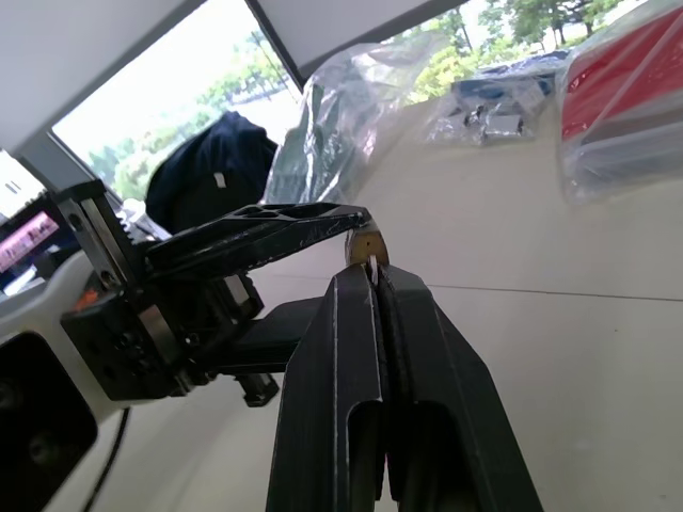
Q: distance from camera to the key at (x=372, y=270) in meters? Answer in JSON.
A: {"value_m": 0.093}
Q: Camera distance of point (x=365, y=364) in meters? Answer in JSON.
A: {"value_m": 0.063}
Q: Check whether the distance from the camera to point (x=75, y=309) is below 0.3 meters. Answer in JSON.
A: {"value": true}
